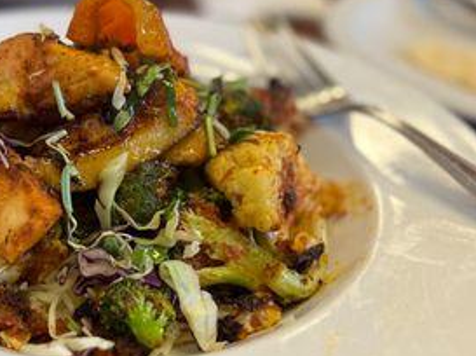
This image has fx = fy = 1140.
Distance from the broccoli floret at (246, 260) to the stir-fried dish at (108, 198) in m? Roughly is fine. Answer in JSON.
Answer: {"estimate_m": 0.05}
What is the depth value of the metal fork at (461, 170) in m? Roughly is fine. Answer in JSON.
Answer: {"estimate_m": 0.40}
